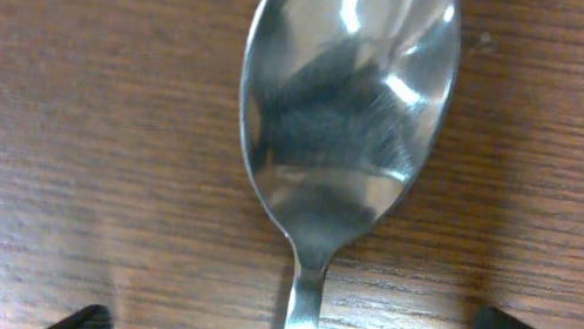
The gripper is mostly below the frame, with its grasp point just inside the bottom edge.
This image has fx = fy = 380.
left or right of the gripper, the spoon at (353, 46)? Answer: right
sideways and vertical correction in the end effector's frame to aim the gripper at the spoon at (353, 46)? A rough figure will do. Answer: right by 0.01 meters, up by 0.06 meters
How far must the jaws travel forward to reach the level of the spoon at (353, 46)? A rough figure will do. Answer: 0.01 meters
